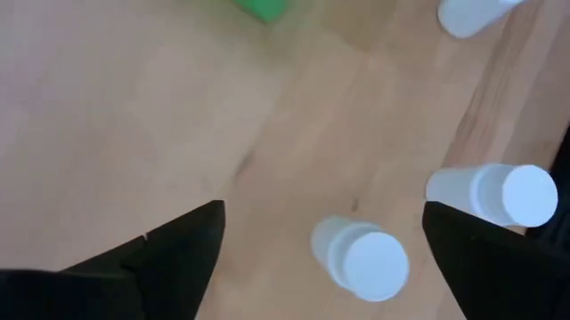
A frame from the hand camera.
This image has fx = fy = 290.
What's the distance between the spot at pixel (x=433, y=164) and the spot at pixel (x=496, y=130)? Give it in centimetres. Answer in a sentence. The direct distance between the spot at pixel (x=433, y=164) and the spot at pixel (x=496, y=130) works out to 6.8 centimetres.
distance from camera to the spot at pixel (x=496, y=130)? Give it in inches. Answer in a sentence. The estimated depth of the spot at pixel (x=496, y=130) from the camera is 9.6 inches.
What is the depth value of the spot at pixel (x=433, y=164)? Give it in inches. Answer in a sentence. The range from the camera to the spot at pixel (x=433, y=164) is 9.2 inches.
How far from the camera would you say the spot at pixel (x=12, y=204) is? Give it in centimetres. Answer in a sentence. The spot at pixel (x=12, y=204) has a depth from the camera of 18.9 centimetres.
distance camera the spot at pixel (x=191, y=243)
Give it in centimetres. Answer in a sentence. The camera sees the spot at pixel (x=191, y=243) at a depth of 8.1 centimetres.
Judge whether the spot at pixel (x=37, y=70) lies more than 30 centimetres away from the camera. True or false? False
